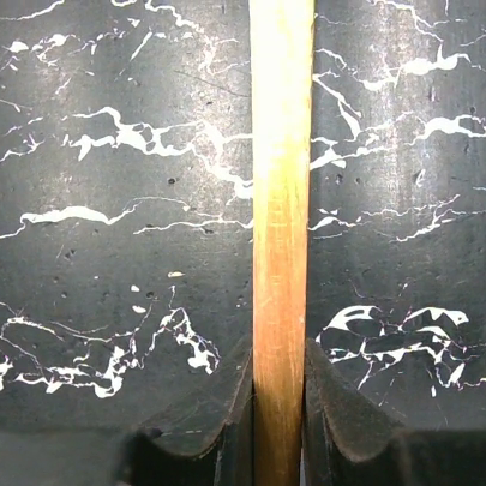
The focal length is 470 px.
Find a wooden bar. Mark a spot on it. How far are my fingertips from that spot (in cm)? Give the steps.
Where the fingertips would meet: at (281, 351), depth ≈ 14.9 cm
Wooden bar: at (281, 216), depth ≈ 9.8 cm
Forward = object depth − fingertip depth = 9.8 − 14.9 = -5.1 cm
Right of the fingertips ≈ 0.1 cm
Down from the fingertips ≈ -3.4 cm
Straight-line distance = √(forward² + right² + down²) = √((-5.1)² + 0.1² + (-3.4)²) = 6.1 cm
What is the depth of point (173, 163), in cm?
25.7
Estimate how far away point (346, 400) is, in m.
0.095
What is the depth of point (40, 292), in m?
0.264
